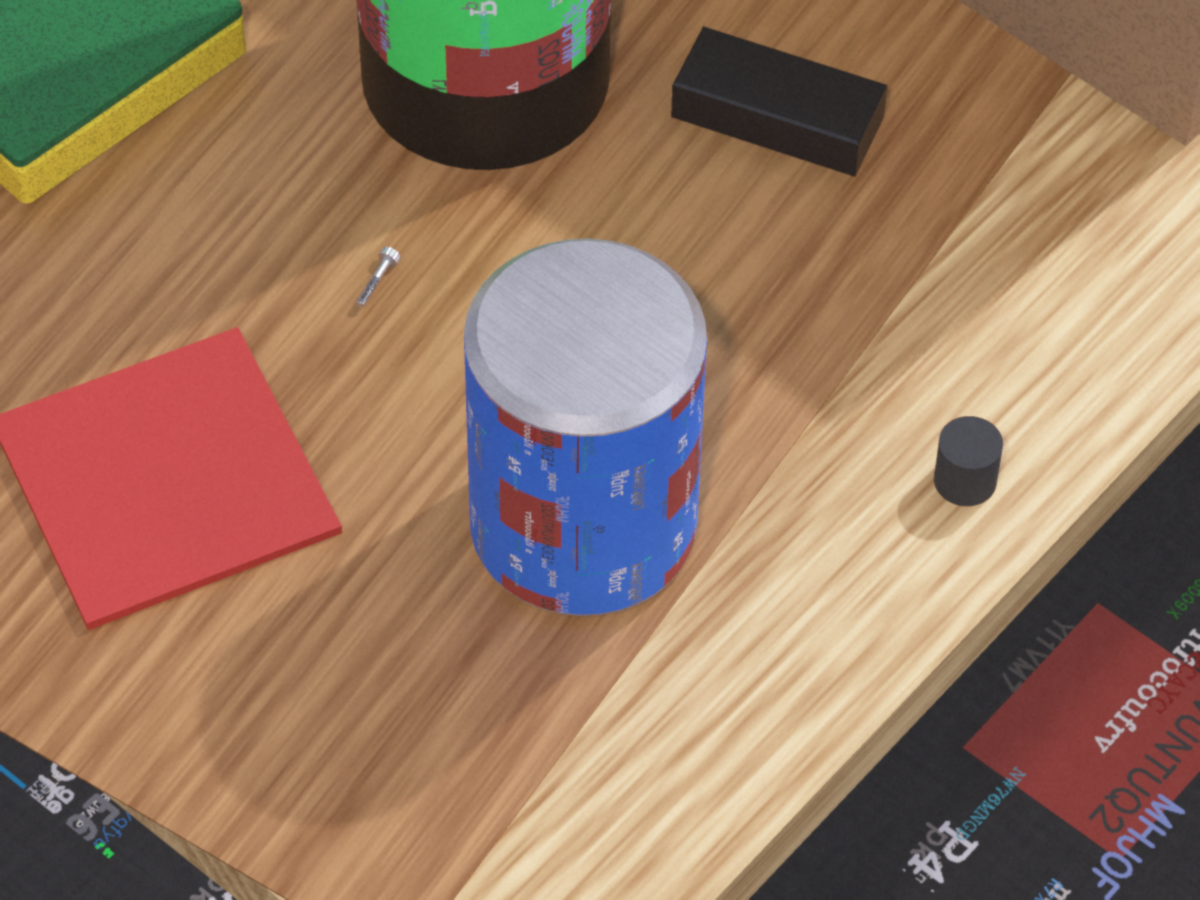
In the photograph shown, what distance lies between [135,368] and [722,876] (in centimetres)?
26.9

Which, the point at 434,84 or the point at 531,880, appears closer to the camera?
the point at 531,880

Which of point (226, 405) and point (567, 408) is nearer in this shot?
point (567, 408)

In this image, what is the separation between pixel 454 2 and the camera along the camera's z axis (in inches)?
51.92

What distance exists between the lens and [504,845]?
48.83 inches

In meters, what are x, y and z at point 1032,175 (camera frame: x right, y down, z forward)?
(0.151, -0.096, 1.393)

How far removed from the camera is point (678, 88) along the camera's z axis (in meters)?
1.39

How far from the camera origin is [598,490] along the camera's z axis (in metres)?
1.22

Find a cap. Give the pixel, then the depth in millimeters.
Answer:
[968, 461], 1297 millimeters

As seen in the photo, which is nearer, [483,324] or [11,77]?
[483,324]

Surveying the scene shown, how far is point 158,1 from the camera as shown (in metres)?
1.40

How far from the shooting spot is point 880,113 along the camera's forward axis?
1395 mm

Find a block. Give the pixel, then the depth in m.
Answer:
(778, 101), 1.384 m

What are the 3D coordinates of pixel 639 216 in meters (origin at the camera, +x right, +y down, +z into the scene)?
(0.014, -0.081, 1.380)

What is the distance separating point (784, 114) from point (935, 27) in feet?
0.27

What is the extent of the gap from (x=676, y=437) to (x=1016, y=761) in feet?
2.80

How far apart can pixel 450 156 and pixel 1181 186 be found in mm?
254

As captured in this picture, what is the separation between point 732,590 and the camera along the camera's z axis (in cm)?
129.4

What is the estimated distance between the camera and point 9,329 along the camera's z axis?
1.35 m
